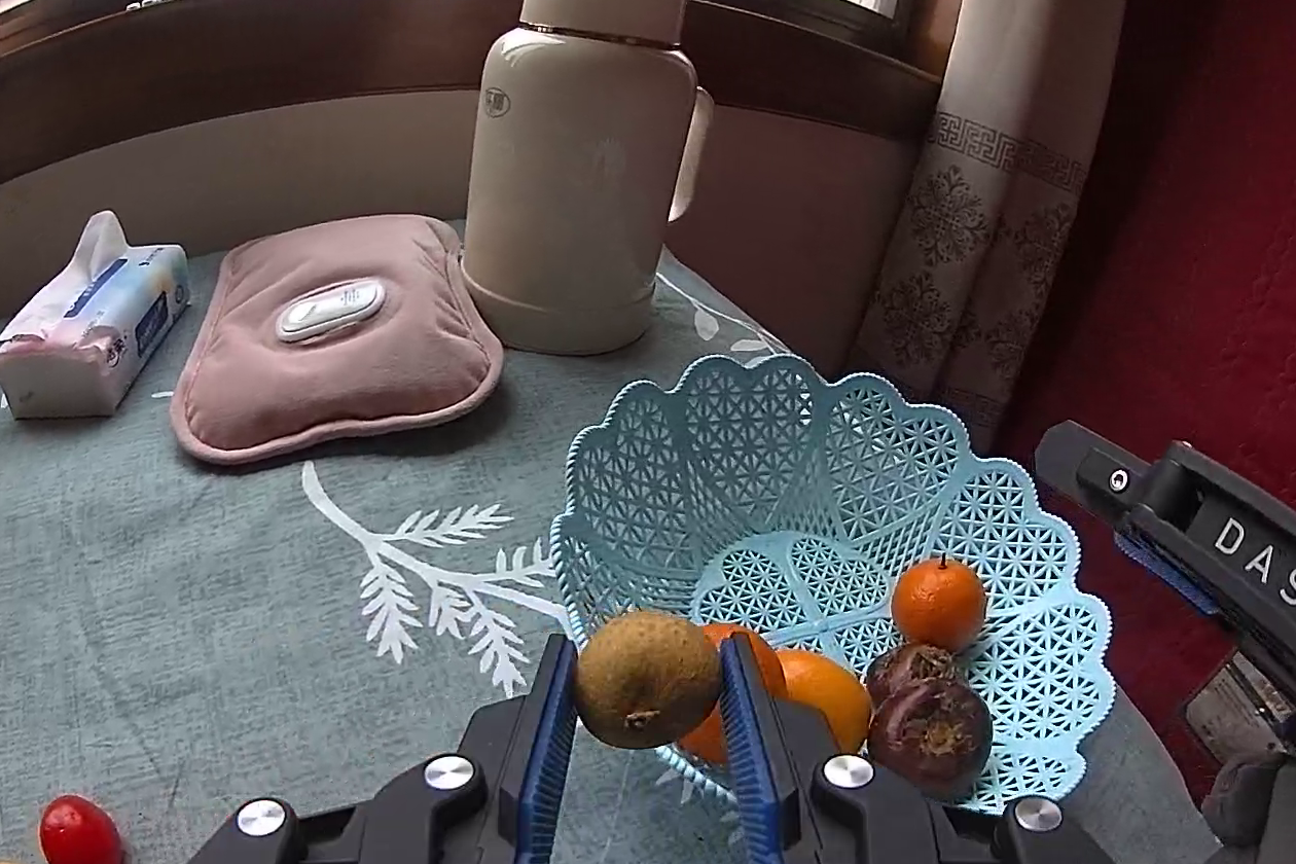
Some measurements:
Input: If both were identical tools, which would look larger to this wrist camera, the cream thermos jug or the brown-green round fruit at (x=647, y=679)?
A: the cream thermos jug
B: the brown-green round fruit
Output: B
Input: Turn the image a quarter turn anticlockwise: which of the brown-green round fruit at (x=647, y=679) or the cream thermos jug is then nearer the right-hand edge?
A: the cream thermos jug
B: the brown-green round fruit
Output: B
